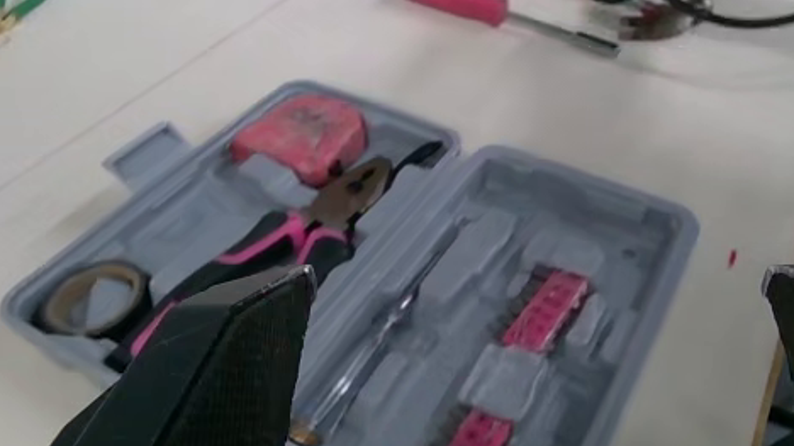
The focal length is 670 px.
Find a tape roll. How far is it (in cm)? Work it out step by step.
Pixel: (70, 295)
Endpoints: (48, 295), (149, 303)
Span in the image = sqrt((149 - 48)^2 + (303 - 295)^2) = 101 px
Real span: about 4.2 cm
Depth = focal length * real span / span in the image = 670 * 4.2 / 101 = 27.9 cm
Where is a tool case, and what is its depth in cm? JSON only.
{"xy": [497, 221], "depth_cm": 31.5}
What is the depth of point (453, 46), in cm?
44.5
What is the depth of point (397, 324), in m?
0.277
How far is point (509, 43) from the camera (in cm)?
44.9
